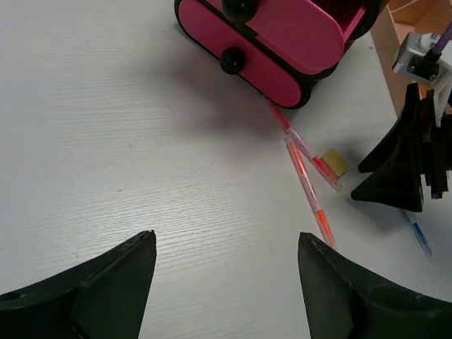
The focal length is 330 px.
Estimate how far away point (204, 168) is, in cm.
36.7
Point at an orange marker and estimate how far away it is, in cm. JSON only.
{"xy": [294, 153], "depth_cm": 40.3}
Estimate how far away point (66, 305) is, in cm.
7.4
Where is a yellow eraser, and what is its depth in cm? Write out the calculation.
Position in the image: (335, 162)
Endpoints: (326, 153), (344, 173)
Apparent size = √((344 - 326)² + (173 - 153)²) = 27 px
Actual size ≈ 3.4 cm
Distance = focal length × actual size / apparent size = 330 × 3.4 / 27 = 41.6 cm
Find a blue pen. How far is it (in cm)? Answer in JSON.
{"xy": [415, 228], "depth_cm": 42.5}
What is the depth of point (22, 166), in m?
0.313
